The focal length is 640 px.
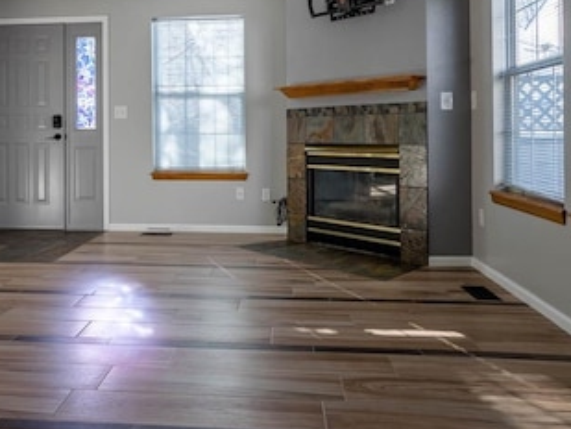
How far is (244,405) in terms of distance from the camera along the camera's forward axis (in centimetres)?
209

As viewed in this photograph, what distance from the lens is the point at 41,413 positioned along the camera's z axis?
1978 mm

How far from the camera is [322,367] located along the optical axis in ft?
8.10

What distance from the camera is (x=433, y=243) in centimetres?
447

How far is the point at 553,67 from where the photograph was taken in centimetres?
318

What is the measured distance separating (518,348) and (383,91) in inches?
91.6

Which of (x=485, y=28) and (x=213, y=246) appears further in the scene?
(x=213, y=246)

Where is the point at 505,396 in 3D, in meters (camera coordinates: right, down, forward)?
(0.71, 0.59, 2.25)

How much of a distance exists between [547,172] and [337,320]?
1276mm

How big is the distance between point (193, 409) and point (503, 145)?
269cm

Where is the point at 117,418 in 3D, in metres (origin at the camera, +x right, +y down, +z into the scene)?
(-0.51, 0.61, 1.96)

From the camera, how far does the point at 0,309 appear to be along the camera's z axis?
10.3 feet

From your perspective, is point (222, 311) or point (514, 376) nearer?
point (514, 376)

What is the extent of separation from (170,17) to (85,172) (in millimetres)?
1652

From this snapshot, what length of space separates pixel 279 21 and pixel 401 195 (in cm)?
207

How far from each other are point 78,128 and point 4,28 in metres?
1.20

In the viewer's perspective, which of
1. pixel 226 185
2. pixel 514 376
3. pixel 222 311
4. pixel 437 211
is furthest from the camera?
pixel 226 185

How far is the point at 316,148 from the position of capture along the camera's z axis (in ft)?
17.0

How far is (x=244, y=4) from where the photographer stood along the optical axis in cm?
560

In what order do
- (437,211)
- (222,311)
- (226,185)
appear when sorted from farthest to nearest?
1. (226,185)
2. (437,211)
3. (222,311)

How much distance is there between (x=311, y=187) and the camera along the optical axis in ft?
17.4

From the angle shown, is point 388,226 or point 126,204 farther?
point 126,204

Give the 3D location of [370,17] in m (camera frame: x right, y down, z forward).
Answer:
(0.61, -1.43, 4.64)
